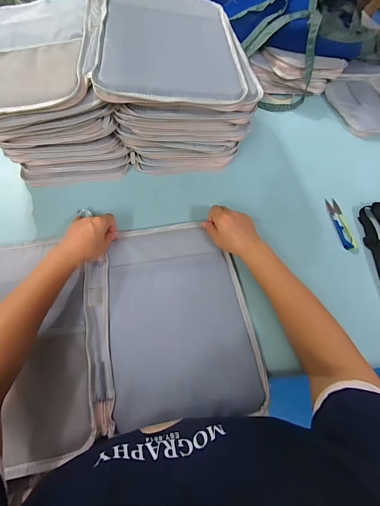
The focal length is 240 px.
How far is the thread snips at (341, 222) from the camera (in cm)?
50.0
